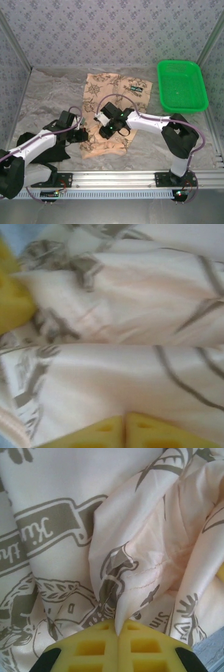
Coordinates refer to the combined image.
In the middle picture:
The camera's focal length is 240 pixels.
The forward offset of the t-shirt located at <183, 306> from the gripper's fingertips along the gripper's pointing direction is 2.0 centimeters.
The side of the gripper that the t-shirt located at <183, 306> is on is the right.
